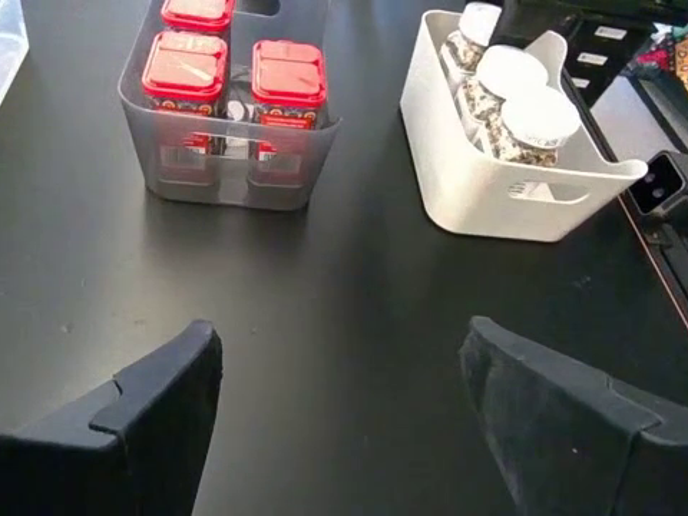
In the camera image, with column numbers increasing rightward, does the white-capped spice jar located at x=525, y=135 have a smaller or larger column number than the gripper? larger
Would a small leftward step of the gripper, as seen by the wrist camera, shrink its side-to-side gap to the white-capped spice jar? no
